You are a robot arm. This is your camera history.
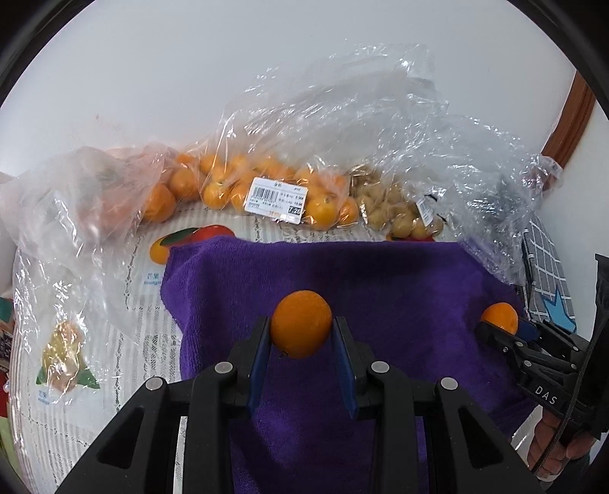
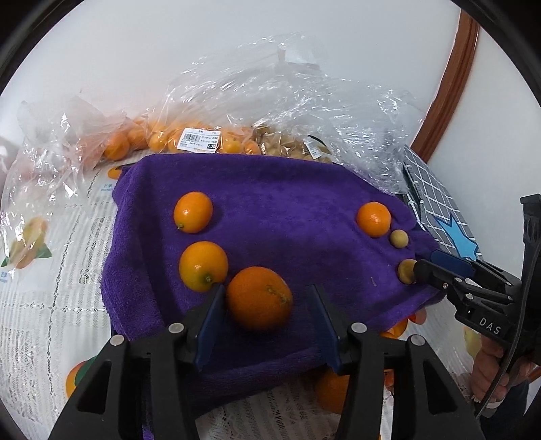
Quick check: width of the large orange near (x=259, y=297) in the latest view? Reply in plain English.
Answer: The width of the large orange near (x=259, y=297) in the latest view is 3.6 cm.
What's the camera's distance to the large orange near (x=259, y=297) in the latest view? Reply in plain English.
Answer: The distance between the camera and the large orange near (x=259, y=297) in the latest view comes out to 10.5 cm.
